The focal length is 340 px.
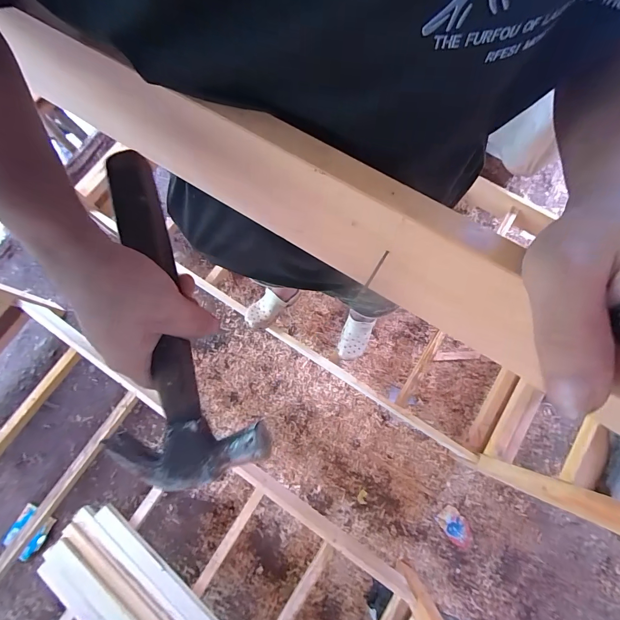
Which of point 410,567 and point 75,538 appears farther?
point 410,567

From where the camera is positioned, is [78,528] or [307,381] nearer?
[78,528]

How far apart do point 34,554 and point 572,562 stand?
210.4 centimetres

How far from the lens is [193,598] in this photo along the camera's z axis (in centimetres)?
113.6

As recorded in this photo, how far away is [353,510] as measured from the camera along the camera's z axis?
1.36 metres

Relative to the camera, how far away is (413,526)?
135.5 cm

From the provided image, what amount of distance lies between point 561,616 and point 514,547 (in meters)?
0.26

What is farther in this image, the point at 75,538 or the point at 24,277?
the point at 24,277

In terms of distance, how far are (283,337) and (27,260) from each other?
136.7 cm

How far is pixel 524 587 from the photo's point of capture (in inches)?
51.04

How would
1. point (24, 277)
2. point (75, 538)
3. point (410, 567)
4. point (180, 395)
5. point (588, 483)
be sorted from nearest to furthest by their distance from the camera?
point (180, 395), point (588, 483), point (75, 538), point (410, 567), point (24, 277)

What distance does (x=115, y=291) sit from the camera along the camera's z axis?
0.764ft

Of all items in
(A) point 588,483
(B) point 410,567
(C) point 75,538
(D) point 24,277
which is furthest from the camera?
(D) point 24,277

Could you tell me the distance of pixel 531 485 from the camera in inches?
35.50

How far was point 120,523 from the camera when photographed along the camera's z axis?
1.15 meters

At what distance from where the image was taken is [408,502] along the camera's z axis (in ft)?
4.52

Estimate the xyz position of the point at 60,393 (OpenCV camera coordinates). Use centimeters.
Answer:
(-114.6, 38.3, 153.7)

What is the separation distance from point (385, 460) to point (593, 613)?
3.011 ft

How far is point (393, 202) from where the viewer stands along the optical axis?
0.731ft

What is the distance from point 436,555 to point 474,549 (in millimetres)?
158

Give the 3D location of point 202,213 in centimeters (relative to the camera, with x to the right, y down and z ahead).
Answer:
(-14.3, -12.8, 44.5)

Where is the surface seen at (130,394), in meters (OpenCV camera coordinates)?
(-0.681, 0.321, 1.267)

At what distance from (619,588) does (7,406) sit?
8.451 ft
